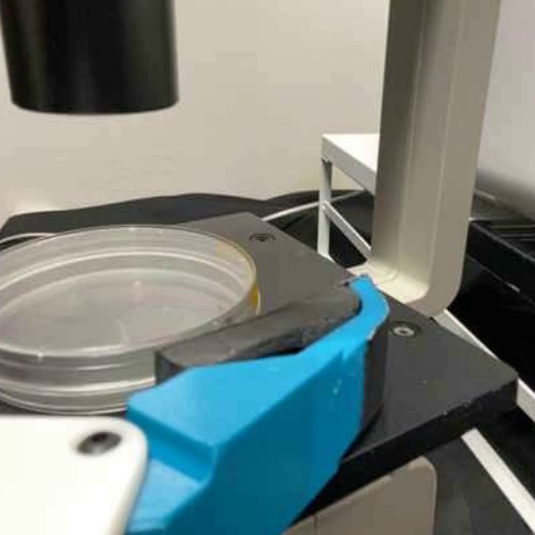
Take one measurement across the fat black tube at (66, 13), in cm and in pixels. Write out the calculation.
Physical size ≈ 4.1 cm
Edge pixels: (0, 17), (172, 7)
Apparent size = √((172 − 0)² + (17 − 7)²) = 172 px
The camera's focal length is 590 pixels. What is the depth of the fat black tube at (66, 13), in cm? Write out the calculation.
Depth = focal length × physical size ÷ apparent size = 590 × 4.1 ÷ 172 = 14.1 cm
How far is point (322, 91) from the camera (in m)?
0.899
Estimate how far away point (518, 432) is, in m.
0.419
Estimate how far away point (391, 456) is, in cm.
15.5
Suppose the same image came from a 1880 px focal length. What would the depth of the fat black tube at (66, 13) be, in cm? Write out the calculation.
Depth = focal length × physical size ÷ apparent size = 1880 × 4.1 ÷ 172 = 44.8 cm
